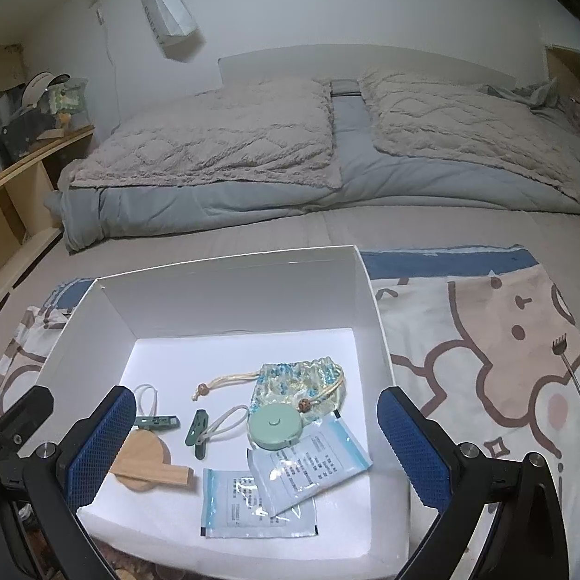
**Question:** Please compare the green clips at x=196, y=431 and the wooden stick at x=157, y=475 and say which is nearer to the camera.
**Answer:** The wooden stick, by the look of it.

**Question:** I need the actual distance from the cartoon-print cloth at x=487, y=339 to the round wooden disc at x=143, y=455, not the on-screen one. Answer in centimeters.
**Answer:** It comes to 41 centimeters.

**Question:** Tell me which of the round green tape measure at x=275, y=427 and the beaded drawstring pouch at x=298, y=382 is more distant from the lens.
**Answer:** The beaded drawstring pouch is the farther one.

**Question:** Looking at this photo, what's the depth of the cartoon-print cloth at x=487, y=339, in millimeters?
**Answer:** Close to 268 millimeters.

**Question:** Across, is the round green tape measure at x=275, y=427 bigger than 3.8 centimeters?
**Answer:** Yes.

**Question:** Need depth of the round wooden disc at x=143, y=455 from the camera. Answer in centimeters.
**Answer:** Maybe 24 centimeters.

